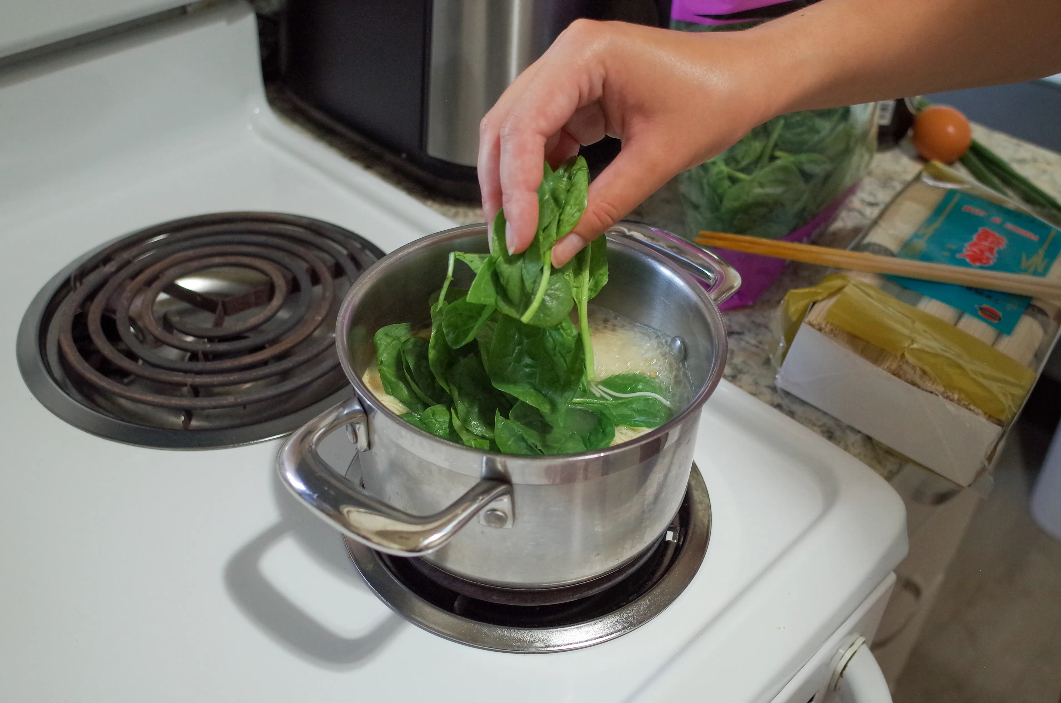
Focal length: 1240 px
What's the depth of the burner drip pan at (196, 330) in this frame?
Its depth is about 80 cm.
Depth to the stainless steel pot, please.
It's 58 cm away.
whats closer to the camera the point at (754, 215) or the bunch of spinach at (519, 344)
The bunch of spinach at (519, 344) is nearer.
Need depth of the clear plastic bag at (779, 178) from the camera.
Roughly 84 cm from the viewpoint.
